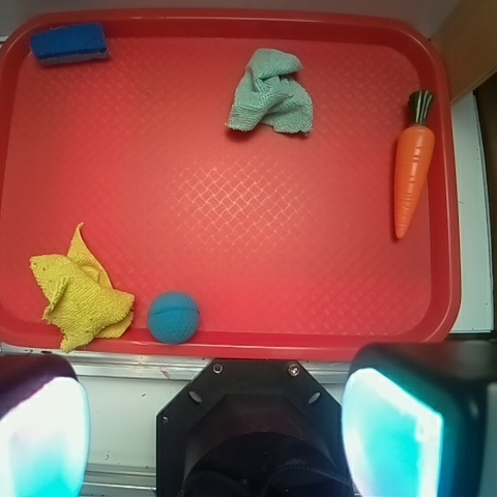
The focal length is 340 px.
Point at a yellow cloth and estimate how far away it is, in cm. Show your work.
Pixel: (79, 295)
Edges: (50, 254), (108, 338)
Apparent span = √((108 - 50)² + (338 - 254)²) = 102 px
Actual span ≈ 7.9 cm
Depth = focal length · actual span / apparent span = 340 · 7.9 / 102 = 26.3 cm
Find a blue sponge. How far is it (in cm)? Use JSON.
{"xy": [68, 44], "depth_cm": 29.9}
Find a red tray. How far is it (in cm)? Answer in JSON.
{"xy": [212, 222], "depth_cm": 29.2}
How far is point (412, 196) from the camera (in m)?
0.276
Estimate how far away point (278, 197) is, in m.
0.291
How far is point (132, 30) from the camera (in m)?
0.306
